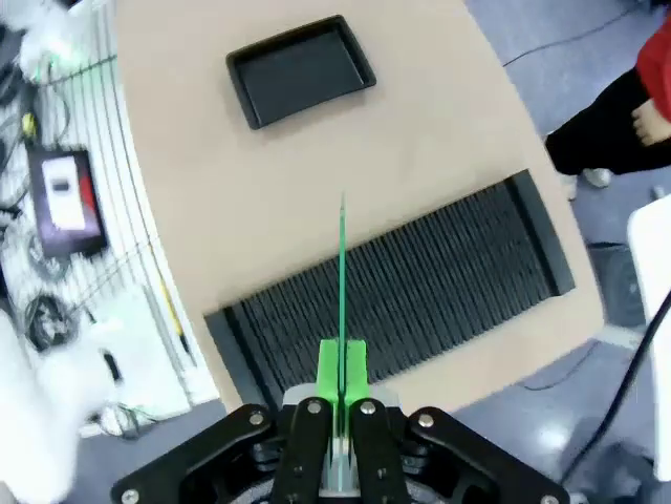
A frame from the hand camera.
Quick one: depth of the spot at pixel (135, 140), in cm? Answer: 52.6 centimetres
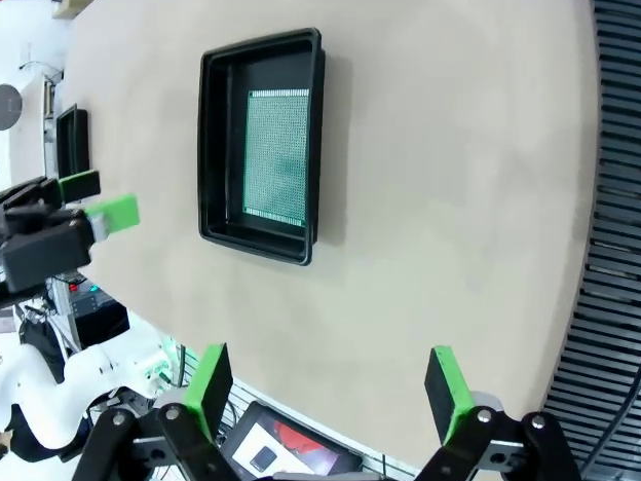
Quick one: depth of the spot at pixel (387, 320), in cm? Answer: 29.4 centimetres
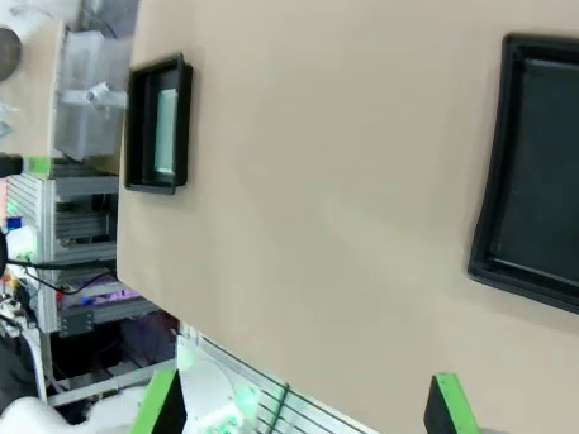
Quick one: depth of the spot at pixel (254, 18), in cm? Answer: 50.4 centimetres
